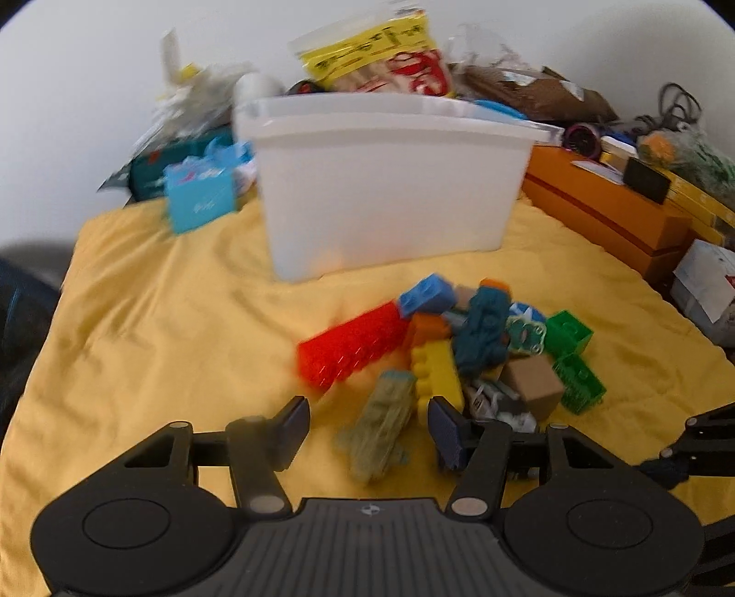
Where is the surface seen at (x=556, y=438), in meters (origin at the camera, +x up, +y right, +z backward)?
(-0.031, 0.053, -0.082)

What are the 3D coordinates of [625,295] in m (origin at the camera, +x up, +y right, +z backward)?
(0.033, 0.266, -0.277)

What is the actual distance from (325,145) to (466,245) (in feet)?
0.574

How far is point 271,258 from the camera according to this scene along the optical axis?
0.272 m

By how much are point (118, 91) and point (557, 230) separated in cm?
80.9

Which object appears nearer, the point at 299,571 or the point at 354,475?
the point at 299,571

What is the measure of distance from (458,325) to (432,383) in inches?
1.64

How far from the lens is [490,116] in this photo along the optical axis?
307 mm

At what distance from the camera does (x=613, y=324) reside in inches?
9.55

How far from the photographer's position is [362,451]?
0.500 ft

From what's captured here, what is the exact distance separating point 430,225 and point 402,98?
193 millimetres

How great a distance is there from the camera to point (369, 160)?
22.4 cm

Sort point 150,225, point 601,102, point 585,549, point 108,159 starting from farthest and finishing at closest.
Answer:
1. point 108,159
2. point 601,102
3. point 150,225
4. point 585,549

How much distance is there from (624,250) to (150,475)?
18.55 inches

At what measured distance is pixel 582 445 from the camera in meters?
0.077

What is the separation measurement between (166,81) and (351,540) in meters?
0.571

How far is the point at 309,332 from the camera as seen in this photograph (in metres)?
0.227

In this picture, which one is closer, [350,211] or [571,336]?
[571,336]

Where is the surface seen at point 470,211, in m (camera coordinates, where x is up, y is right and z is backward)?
(0.106, 0.095, -0.291)

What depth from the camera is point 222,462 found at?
0.086 metres

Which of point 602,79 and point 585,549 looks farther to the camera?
point 602,79

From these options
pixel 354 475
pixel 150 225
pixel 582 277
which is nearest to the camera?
pixel 354 475

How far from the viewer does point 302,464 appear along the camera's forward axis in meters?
0.153
